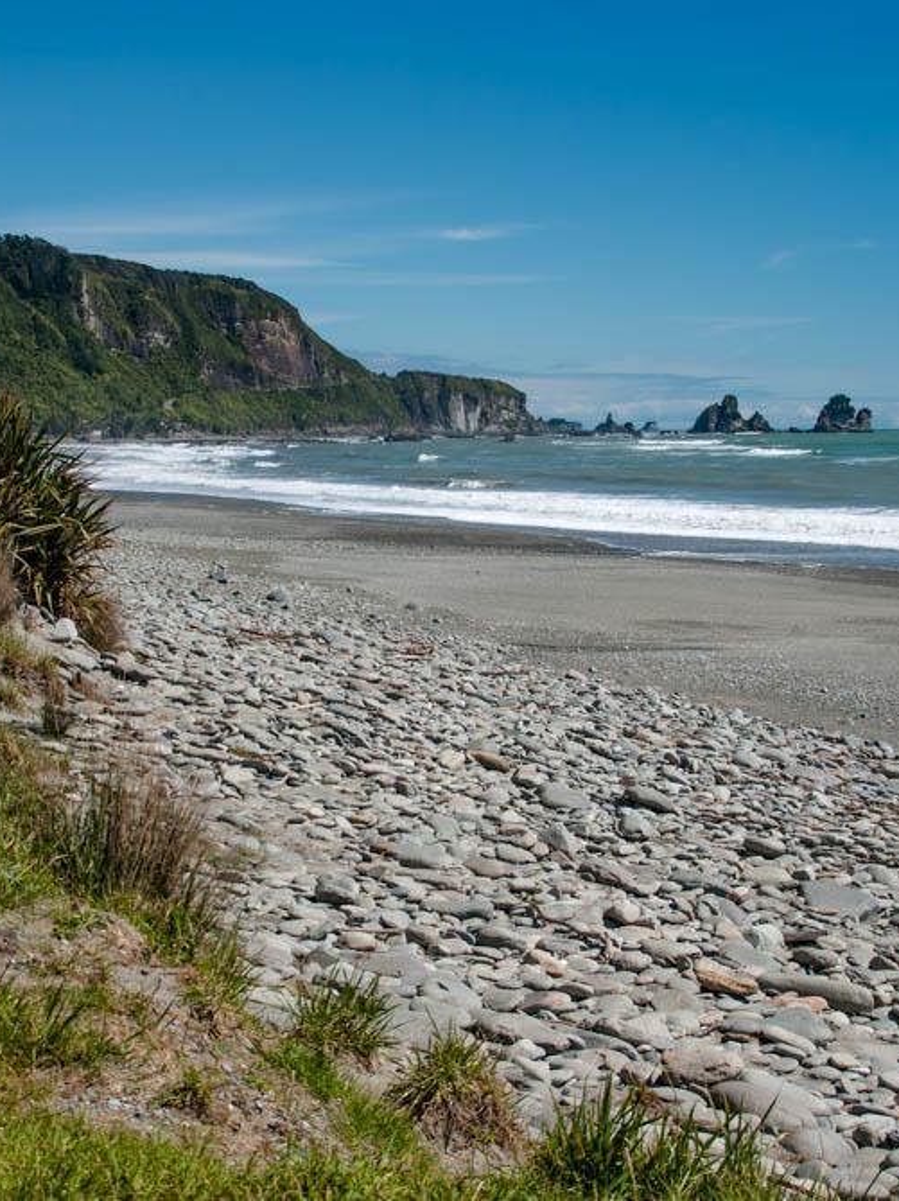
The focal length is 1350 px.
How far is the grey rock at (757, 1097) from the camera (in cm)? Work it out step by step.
Opposite edges: (719, 1082), (818, 1124)
True size: about 35.9 cm
Apparent size = sqrt((818 - 719)^2 + (1124 - 1082)^2) = 108 px
Depth = focal length * true size / apparent size = 1350 * 35.9 / 108 = 448.8 cm
